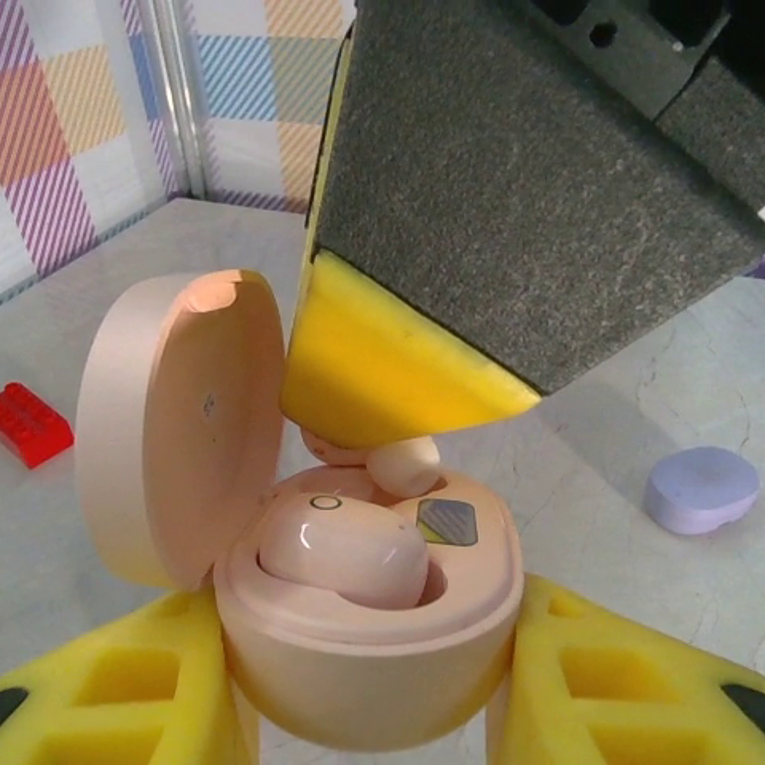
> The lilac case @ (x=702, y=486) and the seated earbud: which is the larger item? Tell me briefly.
The lilac case, in real size.
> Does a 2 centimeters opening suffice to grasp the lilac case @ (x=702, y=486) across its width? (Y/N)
N.
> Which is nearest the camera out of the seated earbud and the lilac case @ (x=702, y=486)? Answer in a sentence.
The seated earbud is closer.
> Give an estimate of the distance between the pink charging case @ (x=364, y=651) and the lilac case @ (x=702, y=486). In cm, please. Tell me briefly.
Somewhere around 31.3 centimeters.
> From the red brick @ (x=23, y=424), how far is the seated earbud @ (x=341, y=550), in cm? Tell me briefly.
About 37.7 centimeters.
